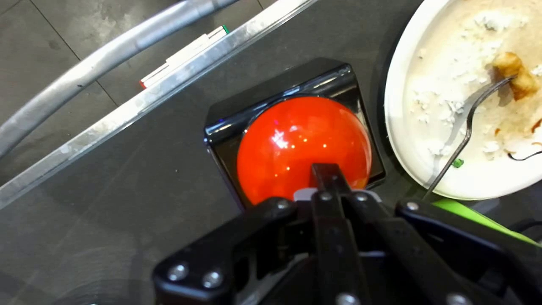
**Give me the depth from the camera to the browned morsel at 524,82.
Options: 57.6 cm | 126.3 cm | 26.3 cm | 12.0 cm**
26.3 cm

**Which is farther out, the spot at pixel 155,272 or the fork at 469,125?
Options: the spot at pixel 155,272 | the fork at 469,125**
the fork at 469,125

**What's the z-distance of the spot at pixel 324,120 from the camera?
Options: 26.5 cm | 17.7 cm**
17.7 cm

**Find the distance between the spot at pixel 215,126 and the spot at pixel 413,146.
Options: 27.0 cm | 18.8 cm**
18.8 cm

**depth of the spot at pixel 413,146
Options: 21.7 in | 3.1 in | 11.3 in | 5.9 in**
11.3 in

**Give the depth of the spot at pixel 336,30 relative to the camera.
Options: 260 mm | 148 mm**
260 mm

